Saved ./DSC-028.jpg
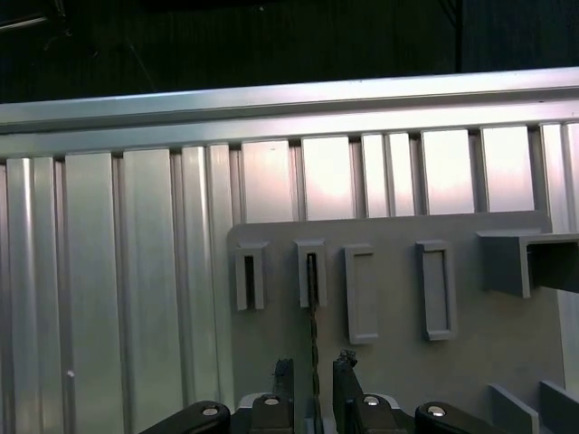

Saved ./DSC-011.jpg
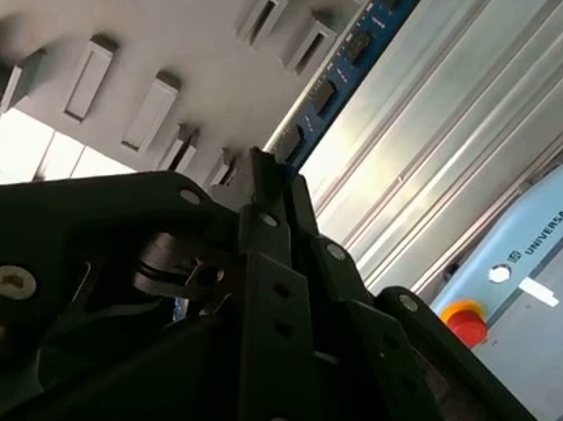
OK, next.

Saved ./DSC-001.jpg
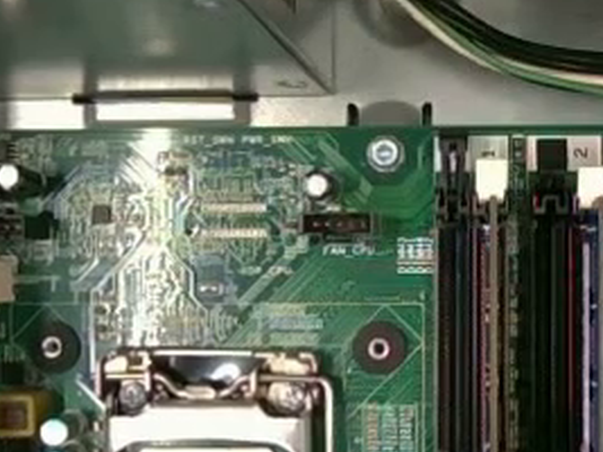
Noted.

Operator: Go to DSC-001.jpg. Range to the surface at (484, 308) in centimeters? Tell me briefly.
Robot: 19.0 centimeters.
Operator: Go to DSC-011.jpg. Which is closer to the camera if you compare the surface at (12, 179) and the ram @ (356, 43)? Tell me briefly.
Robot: The ram @ (356, 43) is in front.
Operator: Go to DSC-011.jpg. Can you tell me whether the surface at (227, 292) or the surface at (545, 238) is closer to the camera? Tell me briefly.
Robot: The surface at (227, 292) is nearer.
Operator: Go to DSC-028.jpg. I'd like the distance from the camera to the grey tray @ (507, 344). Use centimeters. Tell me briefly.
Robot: Close to 22.5 centimeters.
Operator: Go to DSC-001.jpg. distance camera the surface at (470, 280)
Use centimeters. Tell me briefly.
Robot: It's roughly 19.1 centimeters from the lens.
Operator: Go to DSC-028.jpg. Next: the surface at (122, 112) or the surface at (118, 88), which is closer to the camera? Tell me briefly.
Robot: It looks like the surface at (122, 112) is nearer.
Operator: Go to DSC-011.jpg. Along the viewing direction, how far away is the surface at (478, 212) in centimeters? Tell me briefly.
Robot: About 42.6 centimeters from the camera.
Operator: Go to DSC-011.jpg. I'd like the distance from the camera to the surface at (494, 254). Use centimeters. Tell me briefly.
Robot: About 40.3 centimeters from the camera.
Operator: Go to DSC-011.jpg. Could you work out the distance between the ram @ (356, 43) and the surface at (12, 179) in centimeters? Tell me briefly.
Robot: It comes to 31.8 centimeters.
